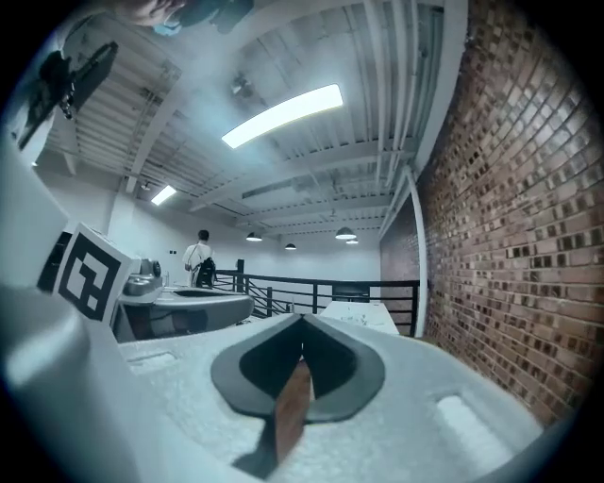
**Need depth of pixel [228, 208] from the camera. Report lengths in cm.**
449 cm

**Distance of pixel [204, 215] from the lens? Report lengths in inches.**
165 in

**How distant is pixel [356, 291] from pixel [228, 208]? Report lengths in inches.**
270 in

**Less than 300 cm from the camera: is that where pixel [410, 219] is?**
yes

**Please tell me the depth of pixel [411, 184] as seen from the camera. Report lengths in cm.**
154 cm

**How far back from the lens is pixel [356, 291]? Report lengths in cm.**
685 cm

